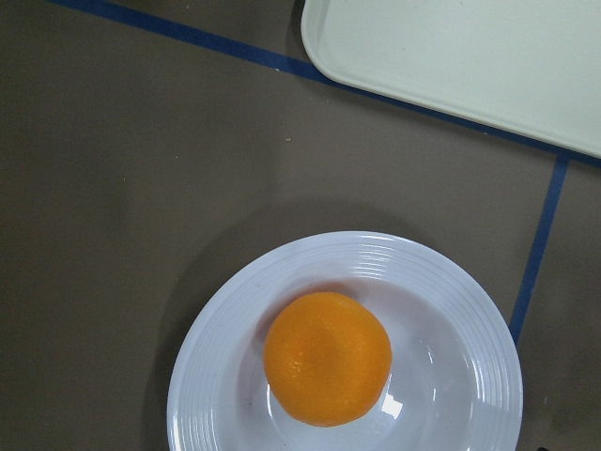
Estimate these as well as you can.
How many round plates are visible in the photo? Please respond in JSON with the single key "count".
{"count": 1}

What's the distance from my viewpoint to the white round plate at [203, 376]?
Approximately 258 mm

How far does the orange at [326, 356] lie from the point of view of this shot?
Approximately 244 mm

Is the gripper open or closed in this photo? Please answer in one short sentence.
The gripper's state cannot be determined, as its fingers are not clearly visible in the photo.

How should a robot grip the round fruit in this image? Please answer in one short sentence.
It should grasp the fruit gently around its sides, using light pressure to avoid bruising it.

